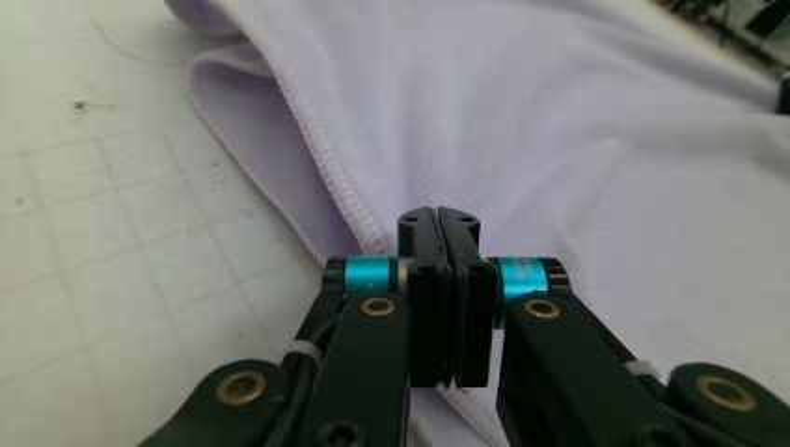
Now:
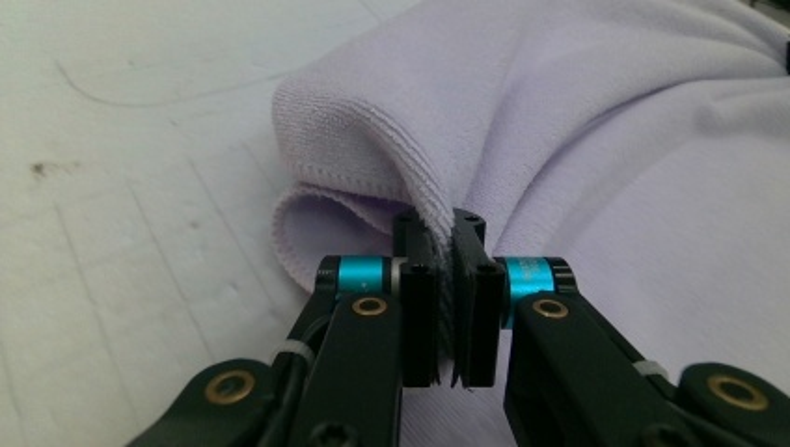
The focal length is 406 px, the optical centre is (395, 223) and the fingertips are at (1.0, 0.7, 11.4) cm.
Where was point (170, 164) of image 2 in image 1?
[194, 114]
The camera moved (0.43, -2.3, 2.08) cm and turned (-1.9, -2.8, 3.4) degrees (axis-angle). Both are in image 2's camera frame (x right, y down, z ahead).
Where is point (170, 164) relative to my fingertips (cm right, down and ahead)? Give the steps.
In image 1: (194, 114)
Lens distortion: small
With the camera's turn undone = (194, 114) rotated by (1.9, 2.8, -3.4) degrees = (210, 114)
Disparity in y = 114 - 164 = -50 px
Pixels from centre = 114 - 223 = -109 px
Depth = (focal length * move down - pixels from centre * move ahead) / disparity = (406 * (-2.3) - (-109) * 2.08) / (-50) = (-933.8 - (-226.72)) / (-50) = -707.08 / (-50) = 14.1 cm
Right of the camera = (x - centre x) * depth / focal length = (170 - 395) * 14.1 / 406 = -7.8 cm
Down from the camera = (y - centre y) * depth / focal length = (164 - 223) * 14.1 / 406 = -2.0 cm
Offset = (right, down, depth) - fingertips = (-7.8, -2.0, 14.1) - (1.0, 0.7, 11.4) = (-8.8, -2.7, 2.7) cm
Is that point where the fingertips would close? no
